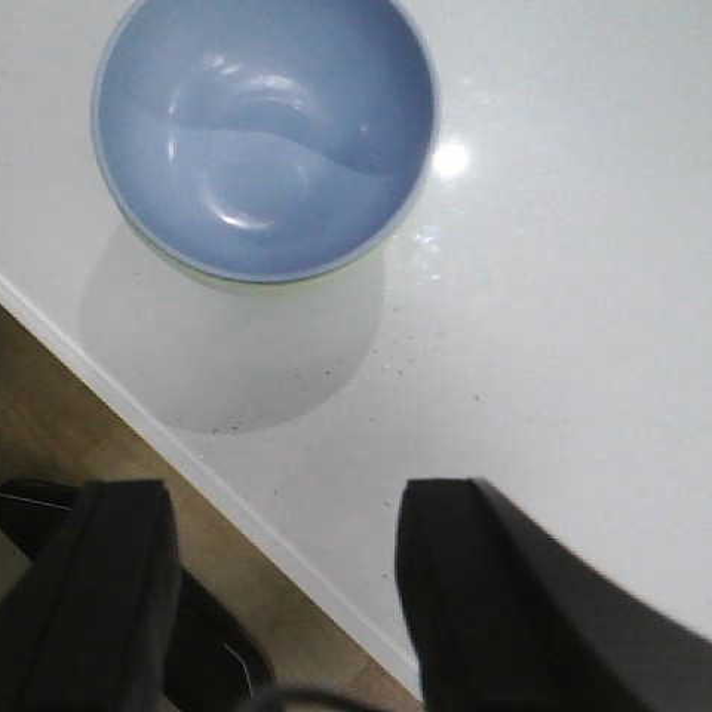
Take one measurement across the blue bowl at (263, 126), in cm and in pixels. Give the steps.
Physical size ~ 13.2 cm
Edge pixels: (94, 140), (429, 140)
Size in pixels = 429 - 94 = 335 px
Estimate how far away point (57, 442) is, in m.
1.222
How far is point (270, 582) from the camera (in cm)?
108.7
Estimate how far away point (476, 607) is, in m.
0.085
